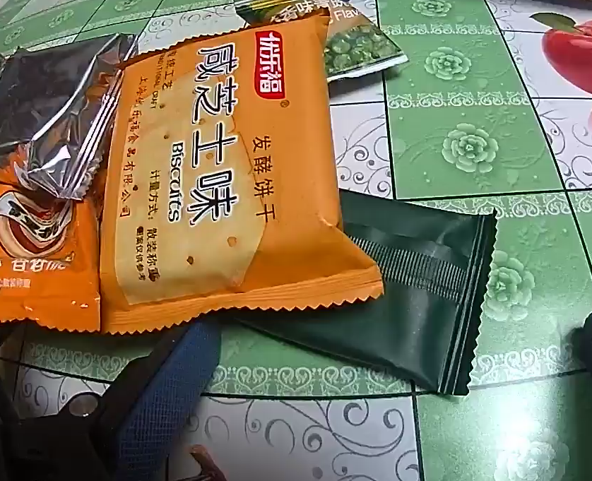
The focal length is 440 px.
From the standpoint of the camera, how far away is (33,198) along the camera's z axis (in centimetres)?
13.3

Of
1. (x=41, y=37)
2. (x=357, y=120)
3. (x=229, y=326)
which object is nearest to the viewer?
(x=229, y=326)

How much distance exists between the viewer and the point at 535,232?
0.119 m

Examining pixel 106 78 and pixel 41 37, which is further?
pixel 41 37

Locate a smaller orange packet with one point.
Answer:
(20, 260)

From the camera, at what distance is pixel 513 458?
90 millimetres

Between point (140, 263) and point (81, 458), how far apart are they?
5.7 cm

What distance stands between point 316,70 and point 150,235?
65 mm

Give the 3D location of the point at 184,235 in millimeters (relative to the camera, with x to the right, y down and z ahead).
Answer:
(-29, -1, 109)

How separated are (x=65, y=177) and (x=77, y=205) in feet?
0.034

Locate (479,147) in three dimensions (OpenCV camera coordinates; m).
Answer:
(0.063, -0.032, 0.139)

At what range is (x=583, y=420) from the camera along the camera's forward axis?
8.9 centimetres

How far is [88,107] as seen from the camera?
0.136 metres

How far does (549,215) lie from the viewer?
0.395 feet

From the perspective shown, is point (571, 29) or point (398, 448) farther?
point (571, 29)

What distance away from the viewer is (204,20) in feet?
0.707

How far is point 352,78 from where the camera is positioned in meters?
0.167

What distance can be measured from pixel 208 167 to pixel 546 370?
10.5 centimetres
